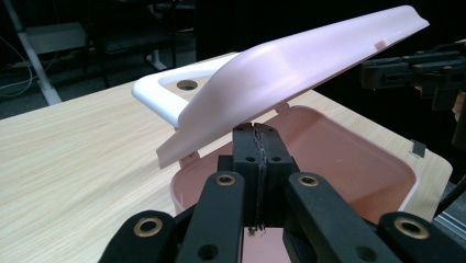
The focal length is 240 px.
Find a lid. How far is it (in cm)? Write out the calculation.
Location: (280, 68)
Endpoints: (266, 43), (295, 96)
Span in the image = √((295 - 266)² + (96 - 43)²) = 60 px
Actual span ≈ 2.4 cm
Distance = focal length · actual span / span in the image = 240 · 2.4 / 60 = 9.6 cm
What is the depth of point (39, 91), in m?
1.50
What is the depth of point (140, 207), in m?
0.32
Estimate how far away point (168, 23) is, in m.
1.40
